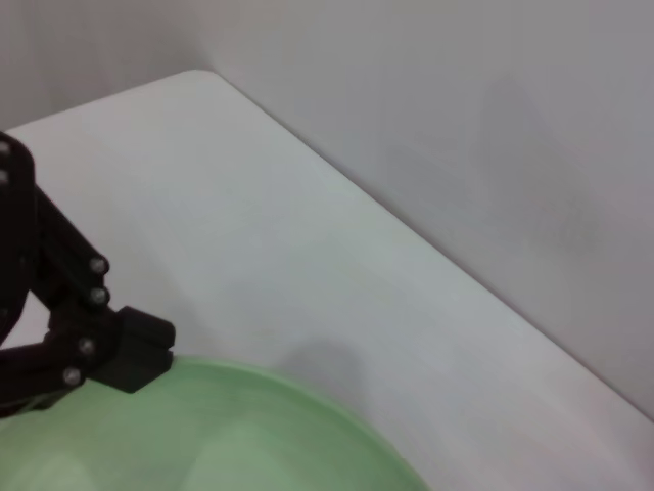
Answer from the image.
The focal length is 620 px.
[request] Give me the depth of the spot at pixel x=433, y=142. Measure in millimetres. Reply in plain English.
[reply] The range from the camera to the spot at pixel x=433, y=142 is 457 mm.
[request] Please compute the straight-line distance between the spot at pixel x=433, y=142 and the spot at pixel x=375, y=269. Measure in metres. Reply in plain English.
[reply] From the spot at pixel x=433, y=142 to the spot at pixel x=375, y=269 it is 0.106 m.
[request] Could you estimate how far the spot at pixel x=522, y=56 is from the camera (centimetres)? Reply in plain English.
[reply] The distance between the lens and the spot at pixel x=522, y=56 is 36.6 cm.
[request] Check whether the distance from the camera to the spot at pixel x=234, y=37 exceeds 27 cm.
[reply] yep
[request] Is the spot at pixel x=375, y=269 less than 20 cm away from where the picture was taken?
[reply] nope
